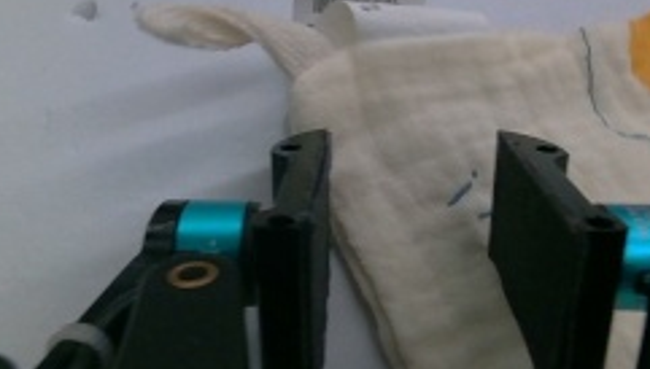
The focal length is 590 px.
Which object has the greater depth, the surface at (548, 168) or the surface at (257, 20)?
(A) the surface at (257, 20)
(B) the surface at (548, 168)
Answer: A
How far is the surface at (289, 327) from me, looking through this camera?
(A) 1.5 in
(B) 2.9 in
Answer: B
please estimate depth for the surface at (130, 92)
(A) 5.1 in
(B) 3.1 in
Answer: A
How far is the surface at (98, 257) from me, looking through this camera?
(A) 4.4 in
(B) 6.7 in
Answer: A
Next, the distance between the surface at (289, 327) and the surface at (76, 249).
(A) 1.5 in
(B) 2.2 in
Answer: B
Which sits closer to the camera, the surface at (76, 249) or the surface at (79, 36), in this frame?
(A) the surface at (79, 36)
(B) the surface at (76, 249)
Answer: B
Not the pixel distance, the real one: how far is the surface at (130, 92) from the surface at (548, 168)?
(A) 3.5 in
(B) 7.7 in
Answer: A
